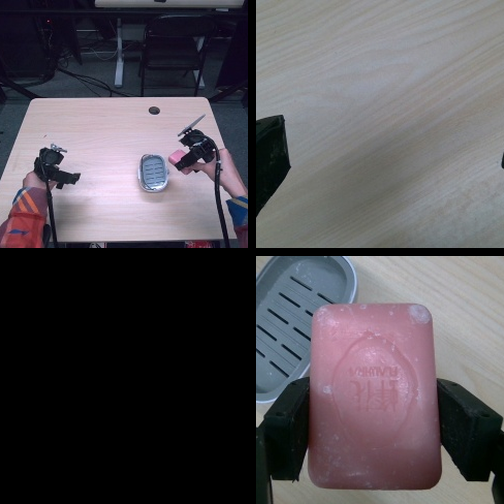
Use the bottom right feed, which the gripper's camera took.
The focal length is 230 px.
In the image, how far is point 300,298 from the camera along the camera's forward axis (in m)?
0.175

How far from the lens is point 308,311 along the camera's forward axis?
0.571ft

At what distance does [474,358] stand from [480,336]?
21 millimetres

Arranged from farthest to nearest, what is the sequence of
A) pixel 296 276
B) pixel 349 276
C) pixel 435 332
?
pixel 435 332 → pixel 296 276 → pixel 349 276

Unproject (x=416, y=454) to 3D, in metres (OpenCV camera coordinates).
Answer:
(0.013, 0.028, 0.086)

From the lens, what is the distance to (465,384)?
0.215 metres

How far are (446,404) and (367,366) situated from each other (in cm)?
3.3

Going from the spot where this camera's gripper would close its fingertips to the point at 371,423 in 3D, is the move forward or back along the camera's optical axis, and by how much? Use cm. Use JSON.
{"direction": "back", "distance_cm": 2.8}

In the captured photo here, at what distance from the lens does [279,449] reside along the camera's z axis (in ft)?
0.224

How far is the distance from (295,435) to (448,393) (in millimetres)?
57

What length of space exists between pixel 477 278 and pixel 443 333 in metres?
0.059

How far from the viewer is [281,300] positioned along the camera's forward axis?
177 millimetres

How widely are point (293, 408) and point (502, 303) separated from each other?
0.707ft

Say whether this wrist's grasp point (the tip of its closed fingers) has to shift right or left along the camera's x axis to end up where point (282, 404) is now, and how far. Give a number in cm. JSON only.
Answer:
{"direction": "left", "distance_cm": 2.9}

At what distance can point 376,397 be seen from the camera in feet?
0.281

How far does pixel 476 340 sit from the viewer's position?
216 mm

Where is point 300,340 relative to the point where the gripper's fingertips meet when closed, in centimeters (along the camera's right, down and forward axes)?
(-5.7, -3.8, 5.8)

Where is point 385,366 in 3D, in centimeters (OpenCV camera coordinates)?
(0.2, -0.5, 8.7)

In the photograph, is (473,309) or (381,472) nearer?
(381,472)

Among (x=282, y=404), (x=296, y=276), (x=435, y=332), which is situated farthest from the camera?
(x=435, y=332)

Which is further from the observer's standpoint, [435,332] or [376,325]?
[435,332]

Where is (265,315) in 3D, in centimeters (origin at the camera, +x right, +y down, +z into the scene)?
(-9.5, -5.4, 17.6)

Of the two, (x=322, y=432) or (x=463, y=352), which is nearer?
(x=322, y=432)

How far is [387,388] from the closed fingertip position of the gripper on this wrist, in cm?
2.7

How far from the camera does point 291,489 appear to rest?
0.675 ft

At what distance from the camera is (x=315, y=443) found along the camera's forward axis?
0.275 feet

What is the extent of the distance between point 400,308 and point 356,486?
71mm
